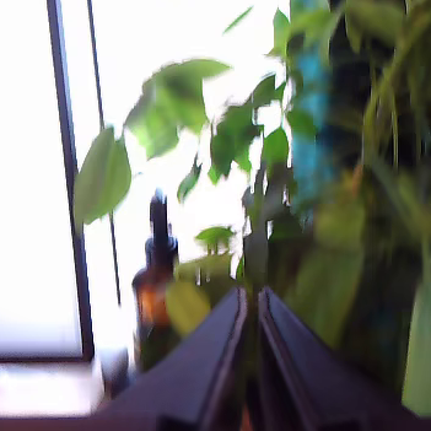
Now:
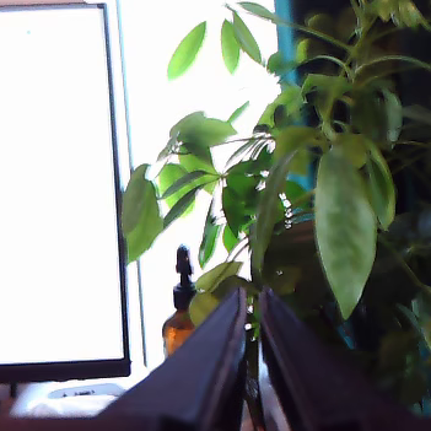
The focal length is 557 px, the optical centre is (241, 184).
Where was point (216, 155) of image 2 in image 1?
[207, 92]
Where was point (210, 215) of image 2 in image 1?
[196, 165]
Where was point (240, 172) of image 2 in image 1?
[235, 115]
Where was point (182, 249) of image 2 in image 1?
[158, 200]
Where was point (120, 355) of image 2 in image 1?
[81, 351]
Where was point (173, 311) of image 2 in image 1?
[146, 263]
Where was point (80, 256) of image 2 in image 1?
[24, 240]
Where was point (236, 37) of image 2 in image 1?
out of view
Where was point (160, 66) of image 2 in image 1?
out of view
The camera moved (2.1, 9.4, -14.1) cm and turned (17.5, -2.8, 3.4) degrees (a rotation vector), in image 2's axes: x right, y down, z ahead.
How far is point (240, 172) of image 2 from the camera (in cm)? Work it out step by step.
Match in image 1: (235, 115)
Lens distortion: small
Without the rotation = (235, 115) rotated by (-17.5, 2.8, -3.4) degrees = (263, 286)
Disparity in y = 286 - 172 = 114 px
Pixels from centre = 286 - 184 = 102 px
Depth = (focal length × move down - pixels from centre × move ahead) / disparity = (557 × 9.4 - 102 × (-14.1)) / 114 = (5235.8 - (-1438.2)) / 114 = 6674 / 114 = 58.5 cm
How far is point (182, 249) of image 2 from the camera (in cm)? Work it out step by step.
Match in image 1: (158, 200)
Lens distortion: small
Without the rotation = (158, 200) rotated by (-17.5, 2.8, -3.4) degrees = (188, 381)
Disparity in y = 381 - 249 = 132 px
Pixels from centre = 381 - 184 = 197 px
Depth = (focal length × move down - pixels from centre × move ahead) / disparity = (557 × 9.4 - 197 × (-14.1)) / 132 = (5235.8 - (-2777.7)) / 132 = 8013.5 / 132 = 60.7 cm
